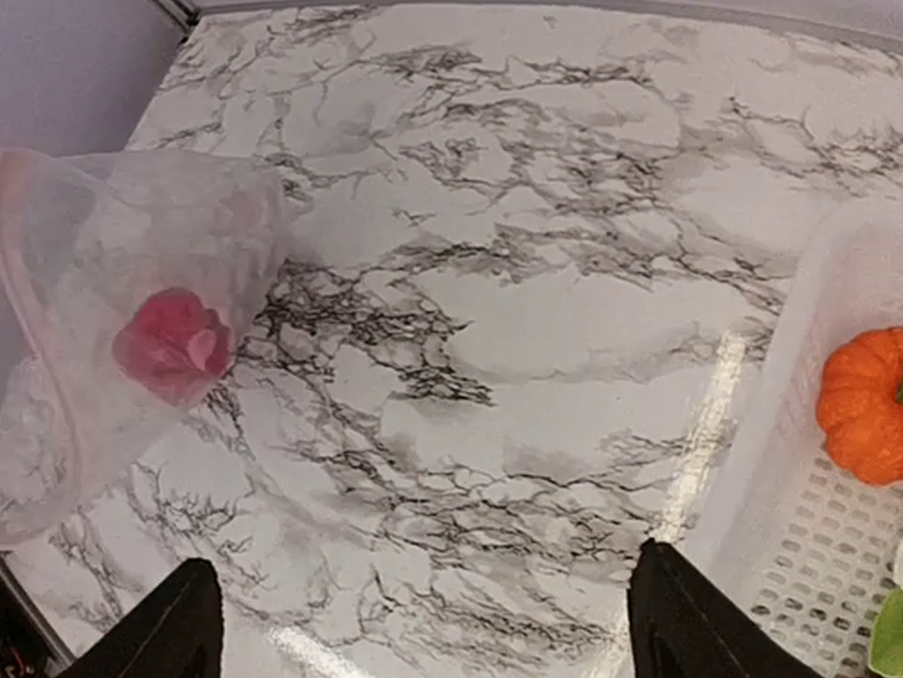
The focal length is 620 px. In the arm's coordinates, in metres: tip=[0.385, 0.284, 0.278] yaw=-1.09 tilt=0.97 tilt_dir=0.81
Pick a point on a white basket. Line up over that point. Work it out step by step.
White basket: pixel (797, 542)
Where the gripper would land: (620, 553)
Gap right in the picture ≈ 0.101 m
Gap up in the picture ≈ -0.008 m
Picture right, in the arm's axes = (cos(yaw), sin(yaw)) = (cos(-1.09), sin(-1.09)) = (0.462, -0.887)
Picture up, in the arm's axes = (-sin(yaw), cos(yaw)) = (0.887, 0.462)
Move = gap right · picture right + gap up · picture up = 0.101 · (0.462, -0.887) + (-0.008) · (0.887, 0.462) = (0.040, -0.093) m
Goal = tip + move = (0.385, 0.284) + (0.040, -0.093) = (0.425, 0.191) m
Distance to move = √(0.040² + (-0.093)²) = 0.101 m
Lined up before moving (within 0.02 m)? 0.101 ≥ 0.02, so no
